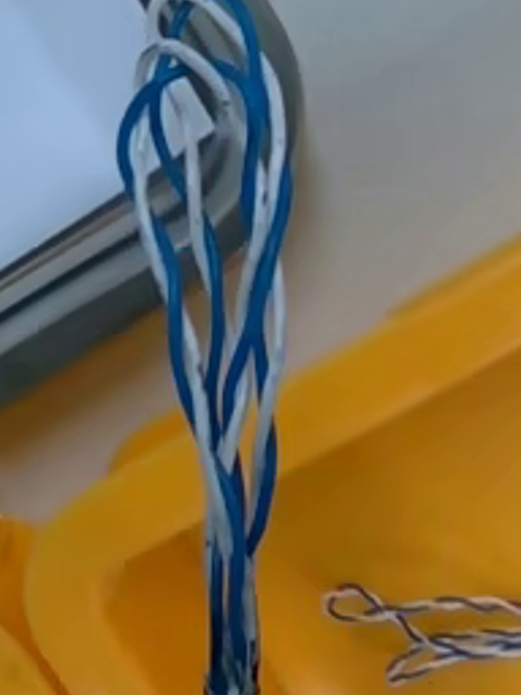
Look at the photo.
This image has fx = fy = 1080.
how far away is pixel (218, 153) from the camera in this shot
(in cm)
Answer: 23.9 cm
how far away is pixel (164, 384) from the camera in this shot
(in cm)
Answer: 26.7 cm
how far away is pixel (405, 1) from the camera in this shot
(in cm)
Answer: 24.9 cm
